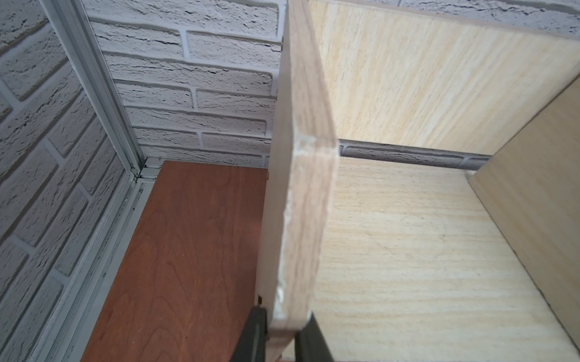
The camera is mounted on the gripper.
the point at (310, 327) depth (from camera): 0.072 meters
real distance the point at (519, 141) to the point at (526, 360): 0.152 meters
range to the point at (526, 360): 0.143 meters
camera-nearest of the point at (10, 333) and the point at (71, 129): the point at (10, 333)
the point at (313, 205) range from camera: 0.061 meters
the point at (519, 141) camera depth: 0.201 meters
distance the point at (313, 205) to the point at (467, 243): 0.197 meters
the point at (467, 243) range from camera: 0.195 meters
